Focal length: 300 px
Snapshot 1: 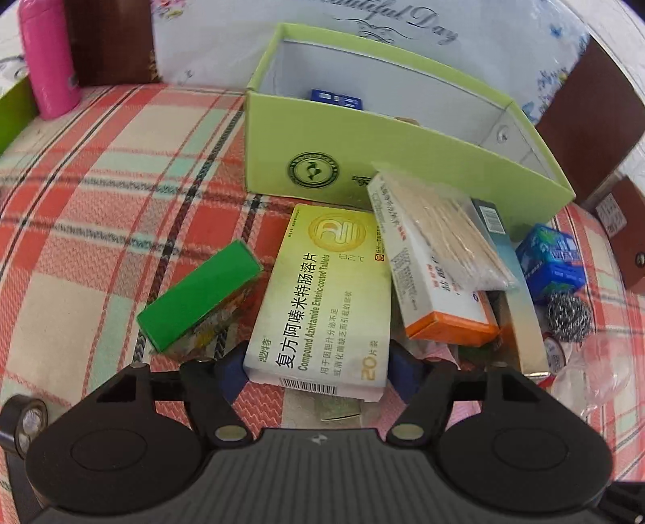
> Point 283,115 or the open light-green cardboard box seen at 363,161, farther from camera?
the open light-green cardboard box seen at 363,161
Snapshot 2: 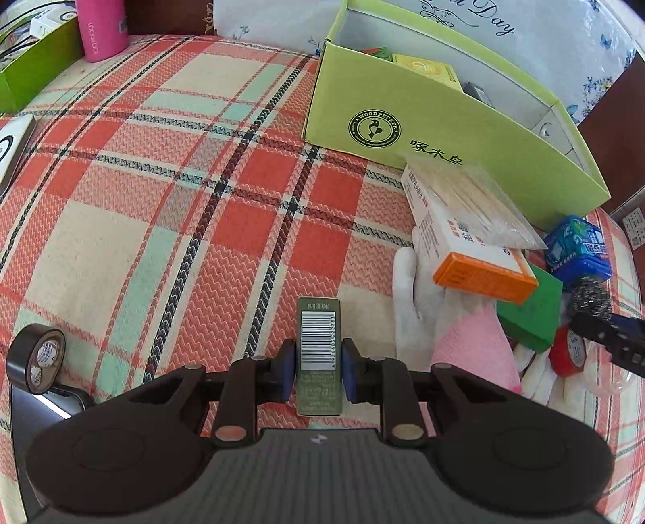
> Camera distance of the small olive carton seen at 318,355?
13.4 centimeters
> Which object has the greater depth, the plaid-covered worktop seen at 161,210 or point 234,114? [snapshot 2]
point 234,114
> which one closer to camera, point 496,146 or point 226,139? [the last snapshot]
point 496,146
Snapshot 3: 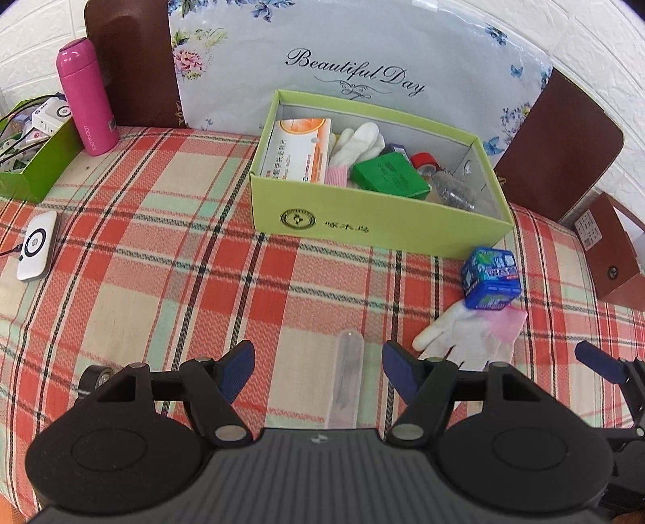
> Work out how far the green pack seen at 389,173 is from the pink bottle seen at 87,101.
43.0 centimeters
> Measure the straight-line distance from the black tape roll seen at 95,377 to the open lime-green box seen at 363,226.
30.1 centimeters
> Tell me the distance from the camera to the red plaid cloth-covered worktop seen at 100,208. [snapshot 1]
18.5 centimeters
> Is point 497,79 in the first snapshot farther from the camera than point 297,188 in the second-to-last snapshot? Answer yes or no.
yes
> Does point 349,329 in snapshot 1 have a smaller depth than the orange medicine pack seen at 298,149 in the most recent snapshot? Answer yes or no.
yes
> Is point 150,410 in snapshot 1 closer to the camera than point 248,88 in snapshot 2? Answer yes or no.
yes
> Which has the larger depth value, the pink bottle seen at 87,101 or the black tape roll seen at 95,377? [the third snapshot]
the pink bottle
